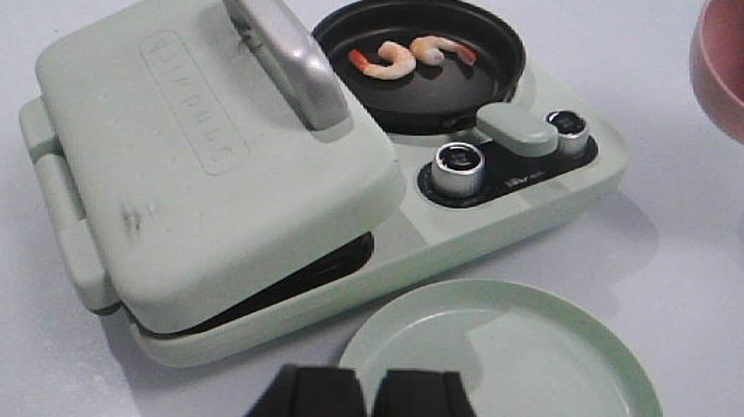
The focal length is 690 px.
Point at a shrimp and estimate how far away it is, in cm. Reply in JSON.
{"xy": [425, 48], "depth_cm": 54.6}
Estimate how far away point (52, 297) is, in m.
0.461
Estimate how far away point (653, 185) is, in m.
0.535
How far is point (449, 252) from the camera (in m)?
0.425
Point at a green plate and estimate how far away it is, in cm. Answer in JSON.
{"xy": [565, 405], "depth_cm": 40.1}
